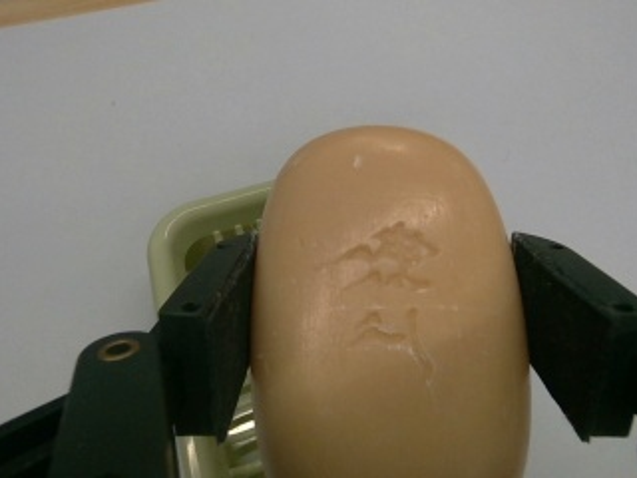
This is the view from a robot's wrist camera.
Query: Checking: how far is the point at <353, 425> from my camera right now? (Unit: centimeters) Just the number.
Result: 7.2
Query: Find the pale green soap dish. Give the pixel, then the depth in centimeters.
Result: <184, 232>, 17.0 centimeters
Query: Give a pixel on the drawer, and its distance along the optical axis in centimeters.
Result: Drawer not visible
